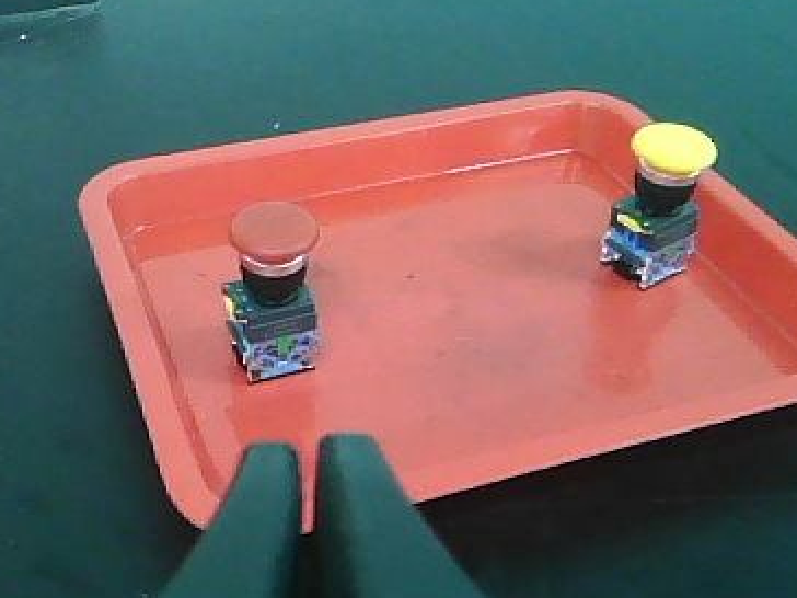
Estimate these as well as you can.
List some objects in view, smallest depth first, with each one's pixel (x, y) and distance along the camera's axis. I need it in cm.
red push button: [268, 235], 45.4 cm
yellow push button: [682, 150], 51.8 cm

